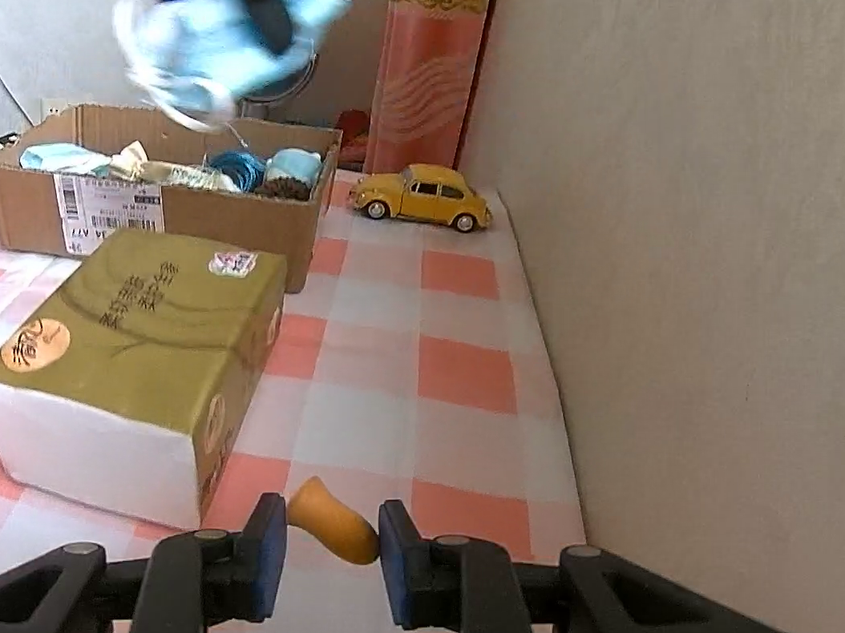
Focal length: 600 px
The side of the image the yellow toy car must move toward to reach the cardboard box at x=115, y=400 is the left.
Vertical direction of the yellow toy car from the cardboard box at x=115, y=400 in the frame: up
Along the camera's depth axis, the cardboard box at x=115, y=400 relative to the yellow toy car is closer.
